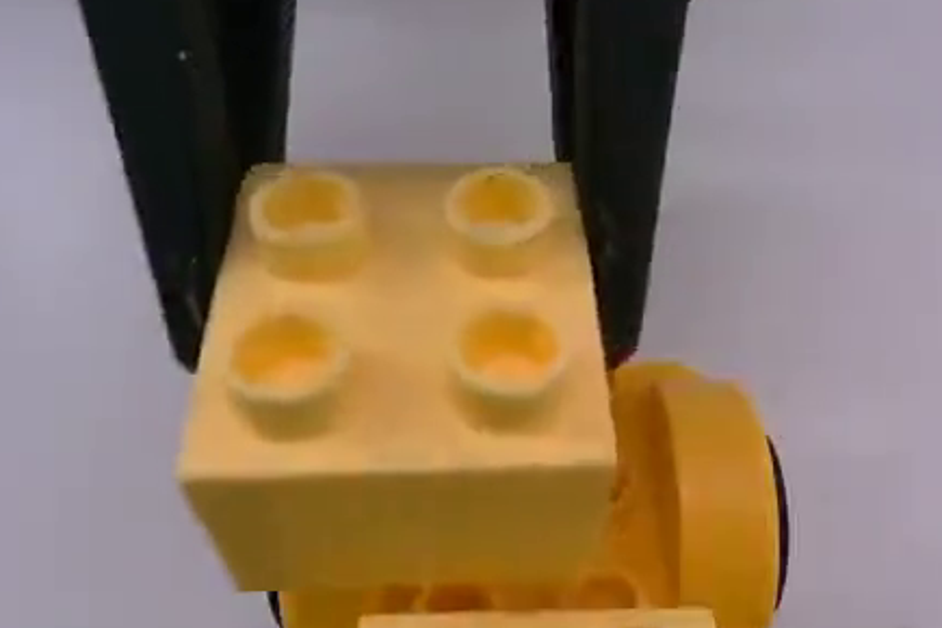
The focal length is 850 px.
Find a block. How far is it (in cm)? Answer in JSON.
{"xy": [401, 406], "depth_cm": 6.5}
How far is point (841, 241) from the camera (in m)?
0.17
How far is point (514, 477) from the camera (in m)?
0.06
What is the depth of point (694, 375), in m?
0.11
